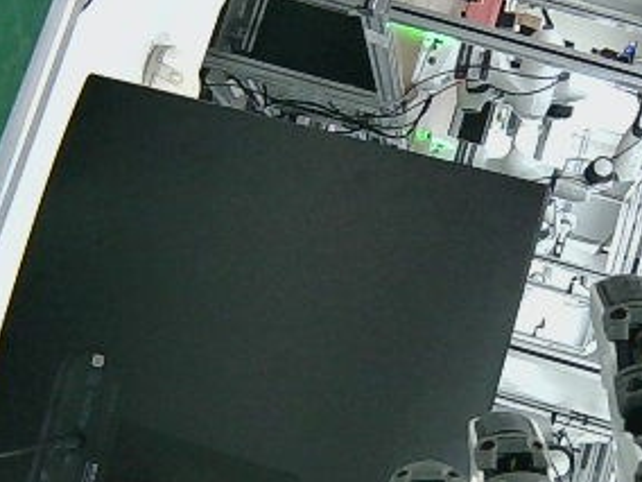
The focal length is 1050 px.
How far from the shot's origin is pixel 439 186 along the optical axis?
640 mm

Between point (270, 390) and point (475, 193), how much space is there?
175 millimetres

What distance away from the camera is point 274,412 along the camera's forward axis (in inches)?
25.53

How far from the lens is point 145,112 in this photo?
2.301 feet

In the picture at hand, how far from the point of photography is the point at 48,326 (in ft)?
2.284

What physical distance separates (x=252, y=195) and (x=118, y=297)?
4.23 inches

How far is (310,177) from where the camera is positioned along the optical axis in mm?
663

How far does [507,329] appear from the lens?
24.40 inches

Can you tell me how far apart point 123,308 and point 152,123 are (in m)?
0.121

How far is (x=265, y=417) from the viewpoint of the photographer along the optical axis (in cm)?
65.0

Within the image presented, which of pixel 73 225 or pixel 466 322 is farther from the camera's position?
pixel 73 225

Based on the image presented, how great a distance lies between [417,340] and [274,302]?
93mm

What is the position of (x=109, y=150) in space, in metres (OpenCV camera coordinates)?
(-0.135, -0.058, 0.703)

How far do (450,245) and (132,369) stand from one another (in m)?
0.216

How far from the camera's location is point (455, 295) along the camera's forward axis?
0.629 m

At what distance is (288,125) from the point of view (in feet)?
2.213

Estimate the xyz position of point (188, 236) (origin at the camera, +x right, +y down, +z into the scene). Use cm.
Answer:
(-8.3, -0.3, 68.0)

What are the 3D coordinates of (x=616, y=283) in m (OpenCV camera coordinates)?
(0.062, 0.009, 0.216)

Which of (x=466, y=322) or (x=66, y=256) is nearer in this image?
(x=466, y=322)

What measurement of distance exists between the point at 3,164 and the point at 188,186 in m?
0.429
